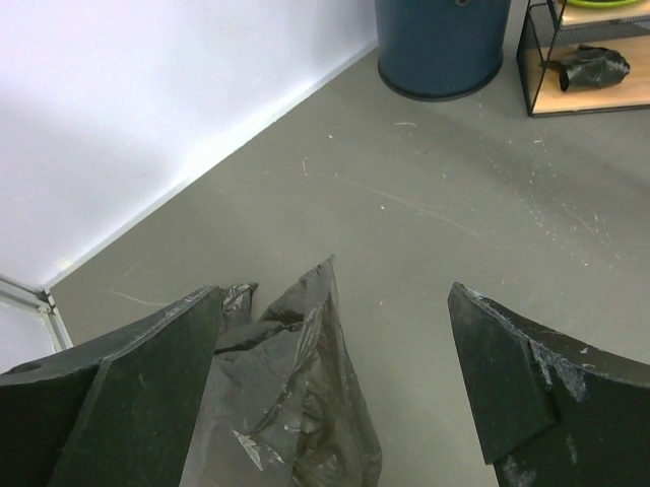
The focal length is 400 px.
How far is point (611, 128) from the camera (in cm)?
62.3
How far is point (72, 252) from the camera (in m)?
0.707
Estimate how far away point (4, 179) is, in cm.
57.1
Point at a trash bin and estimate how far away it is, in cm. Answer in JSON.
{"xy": [441, 46], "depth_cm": 63.4}
